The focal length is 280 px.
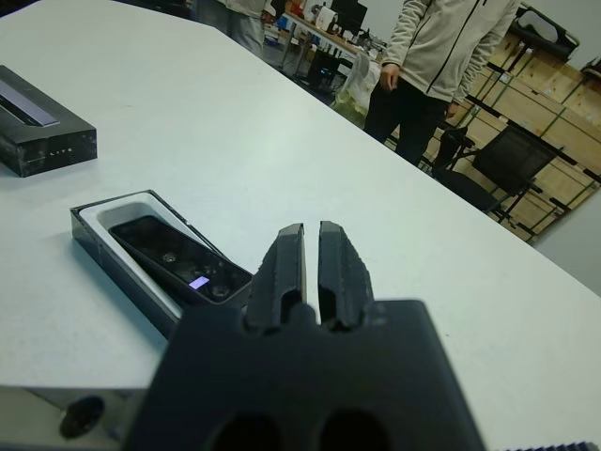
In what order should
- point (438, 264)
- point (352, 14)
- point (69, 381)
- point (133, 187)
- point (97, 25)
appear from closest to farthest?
point (69, 381) → point (133, 187) → point (438, 264) → point (97, 25) → point (352, 14)

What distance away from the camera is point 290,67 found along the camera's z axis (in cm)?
323.4

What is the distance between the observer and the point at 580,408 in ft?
0.782

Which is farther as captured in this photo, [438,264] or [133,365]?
[438,264]

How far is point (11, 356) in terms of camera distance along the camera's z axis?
111mm

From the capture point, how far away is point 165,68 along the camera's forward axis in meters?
0.416

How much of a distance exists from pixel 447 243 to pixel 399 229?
8.2 cm

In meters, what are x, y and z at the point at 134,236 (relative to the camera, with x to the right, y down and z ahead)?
(-0.098, -0.003, 0.155)

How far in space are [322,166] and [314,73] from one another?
129.86 inches

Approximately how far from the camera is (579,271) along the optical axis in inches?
70.23

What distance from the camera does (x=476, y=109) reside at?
2027 millimetres

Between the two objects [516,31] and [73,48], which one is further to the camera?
[516,31]

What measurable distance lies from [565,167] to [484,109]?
2.175 ft

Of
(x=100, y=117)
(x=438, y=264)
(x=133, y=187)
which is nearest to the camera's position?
(x=133, y=187)

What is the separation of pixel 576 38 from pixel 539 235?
1363mm

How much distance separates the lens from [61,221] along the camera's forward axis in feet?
0.542

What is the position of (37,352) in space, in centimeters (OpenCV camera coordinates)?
(-11.7, 4.8, 11.6)

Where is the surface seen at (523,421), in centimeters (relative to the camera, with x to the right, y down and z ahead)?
(15.7, 13.2, 20.1)

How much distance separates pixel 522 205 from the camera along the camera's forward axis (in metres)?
1.959

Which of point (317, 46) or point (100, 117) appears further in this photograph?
point (317, 46)

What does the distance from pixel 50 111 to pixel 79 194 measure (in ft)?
0.230

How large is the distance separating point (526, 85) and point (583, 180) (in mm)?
744

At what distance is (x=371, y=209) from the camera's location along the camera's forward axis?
0.358m
